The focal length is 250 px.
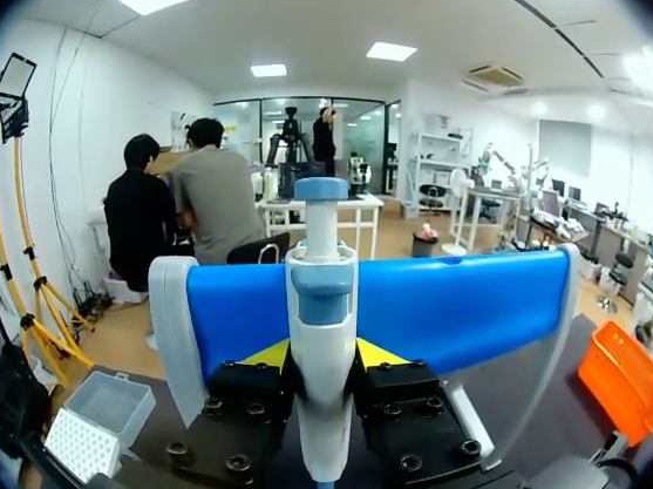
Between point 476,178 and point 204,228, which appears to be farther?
point 476,178

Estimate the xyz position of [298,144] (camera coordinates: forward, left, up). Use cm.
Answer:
(278.2, 32.9, 118.4)

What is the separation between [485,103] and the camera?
3.67m

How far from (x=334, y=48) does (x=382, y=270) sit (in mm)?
3886

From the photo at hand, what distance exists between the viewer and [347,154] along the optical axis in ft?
17.69

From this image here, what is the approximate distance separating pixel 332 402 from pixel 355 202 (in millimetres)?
1552

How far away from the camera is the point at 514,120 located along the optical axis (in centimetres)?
375.1

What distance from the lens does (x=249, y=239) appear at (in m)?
1.10

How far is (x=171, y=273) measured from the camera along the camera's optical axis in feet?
0.31

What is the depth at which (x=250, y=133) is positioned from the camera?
16.118 ft

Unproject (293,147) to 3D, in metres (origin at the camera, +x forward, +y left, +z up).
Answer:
(2.704, 0.374, 1.123)

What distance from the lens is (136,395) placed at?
229mm

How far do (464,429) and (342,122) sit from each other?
18.810 feet

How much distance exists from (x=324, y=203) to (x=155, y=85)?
389.8 centimetres

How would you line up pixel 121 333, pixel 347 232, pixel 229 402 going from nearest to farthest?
pixel 229 402
pixel 121 333
pixel 347 232

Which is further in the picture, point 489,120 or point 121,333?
point 489,120

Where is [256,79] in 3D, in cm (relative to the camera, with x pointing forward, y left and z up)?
(400.1, 137.2, 328.4)

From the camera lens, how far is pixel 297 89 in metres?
4.69

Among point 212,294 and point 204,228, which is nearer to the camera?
point 212,294

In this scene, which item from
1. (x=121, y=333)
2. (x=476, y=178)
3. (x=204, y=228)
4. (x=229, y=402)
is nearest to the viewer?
(x=229, y=402)

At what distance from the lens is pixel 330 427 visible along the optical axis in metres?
0.09

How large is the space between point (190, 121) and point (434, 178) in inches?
179.10

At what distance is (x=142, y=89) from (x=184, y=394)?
11.849 feet
